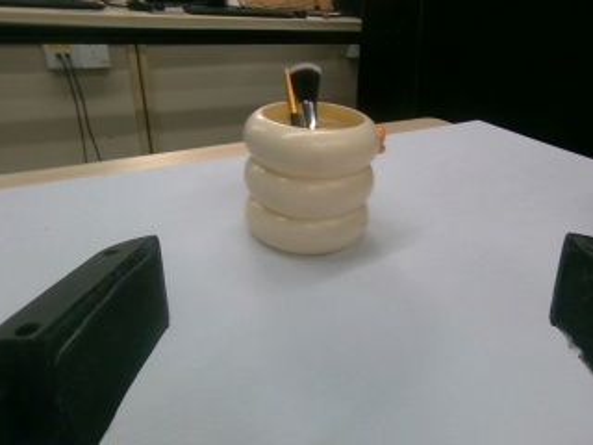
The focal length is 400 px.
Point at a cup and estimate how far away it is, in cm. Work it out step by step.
Position in the image: (308, 171)
Opposite edges: (245, 178), (373, 178)
Size in the image = 373 - 245 = 128 px
Actual size ≈ 9.6 cm
Depth = focal length * actual size / size in the image = 400 * 9.6 / 128 = 30.0 cm
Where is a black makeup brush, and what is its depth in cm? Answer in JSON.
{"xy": [306, 71], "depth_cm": 31.6}
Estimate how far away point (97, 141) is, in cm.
136.7
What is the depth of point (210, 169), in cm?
44.0
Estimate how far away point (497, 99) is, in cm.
125.0
